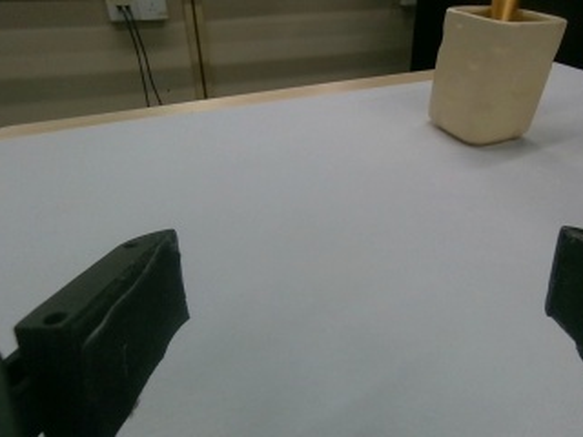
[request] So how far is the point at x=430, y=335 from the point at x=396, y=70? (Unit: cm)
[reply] Estimated: 178.2 cm.
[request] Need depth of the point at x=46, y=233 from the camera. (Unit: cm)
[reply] That's 26.5 cm.
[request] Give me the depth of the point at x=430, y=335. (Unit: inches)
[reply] About 7.6 in.
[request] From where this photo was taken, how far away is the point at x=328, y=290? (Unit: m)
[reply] Roughly 0.219 m from the viewpoint.
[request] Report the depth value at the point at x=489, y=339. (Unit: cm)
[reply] I'd say 18.8 cm.
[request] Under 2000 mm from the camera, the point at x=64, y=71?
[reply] Yes
